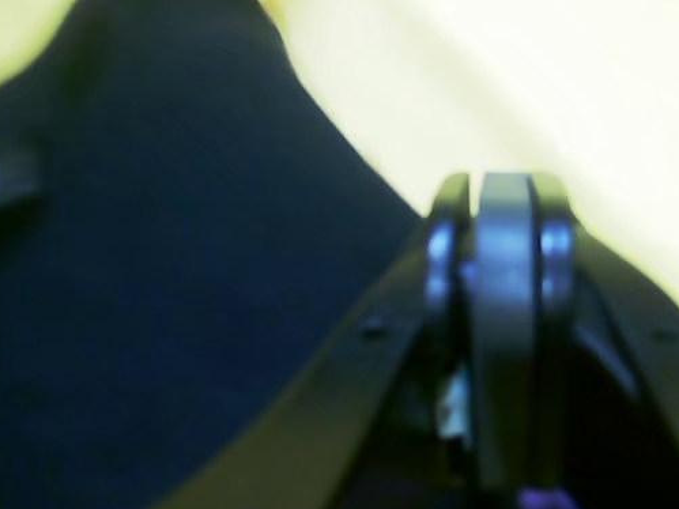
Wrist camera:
Question: Say the depth of the surface at (x=667, y=323).
Answer: Around 7.9 cm

Question: From where the camera is, is the surface at (x=362, y=85) the more distant one compared to the surface at (x=678, y=97)?
Answer: Yes

Question: How far away does the surface at (x=336, y=10) sit from the point where this was shot?
Answer: Around 21.8 cm

Question: Could you work out the distance between the surface at (x=109, y=26) and the surface at (x=70, y=170)?
Answer: Around 4.4 cm

